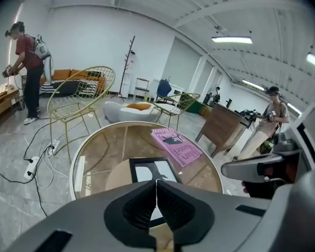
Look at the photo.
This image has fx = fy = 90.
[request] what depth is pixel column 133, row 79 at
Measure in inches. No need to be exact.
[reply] 107 inches
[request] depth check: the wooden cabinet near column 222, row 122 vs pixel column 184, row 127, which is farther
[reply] pixel column 184, row 127
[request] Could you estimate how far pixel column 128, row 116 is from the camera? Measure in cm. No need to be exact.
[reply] 107 centimeters
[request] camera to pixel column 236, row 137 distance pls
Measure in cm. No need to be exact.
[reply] 127 centimeters
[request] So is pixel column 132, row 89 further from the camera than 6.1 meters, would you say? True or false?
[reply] false
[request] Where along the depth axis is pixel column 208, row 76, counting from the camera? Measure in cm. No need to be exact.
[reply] 374 centimeters
